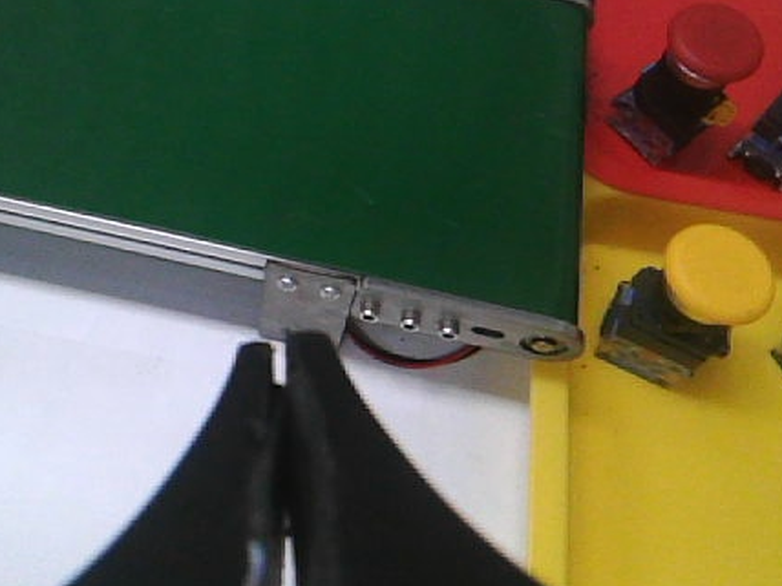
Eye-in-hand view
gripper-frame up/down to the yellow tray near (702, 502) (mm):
down: 174
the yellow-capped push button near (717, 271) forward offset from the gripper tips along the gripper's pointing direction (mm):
188
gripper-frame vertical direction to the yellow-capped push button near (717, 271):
down
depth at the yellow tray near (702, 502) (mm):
349
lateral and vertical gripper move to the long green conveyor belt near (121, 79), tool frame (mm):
left: 65 and down: 22
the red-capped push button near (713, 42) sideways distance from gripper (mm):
right: 173
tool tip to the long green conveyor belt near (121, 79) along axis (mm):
244
